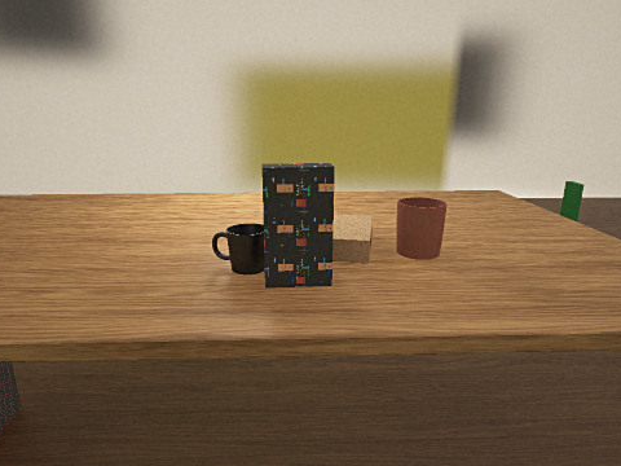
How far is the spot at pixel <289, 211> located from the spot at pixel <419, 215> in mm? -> 290 millimetres.
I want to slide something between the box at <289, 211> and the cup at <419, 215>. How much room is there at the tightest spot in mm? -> 190 millimetres.
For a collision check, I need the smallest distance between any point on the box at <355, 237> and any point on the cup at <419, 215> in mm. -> 52 millimetres.
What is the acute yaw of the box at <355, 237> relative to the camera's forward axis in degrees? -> 9°.
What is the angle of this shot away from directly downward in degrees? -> 73°.
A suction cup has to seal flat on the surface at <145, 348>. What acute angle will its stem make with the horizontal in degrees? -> 1°.
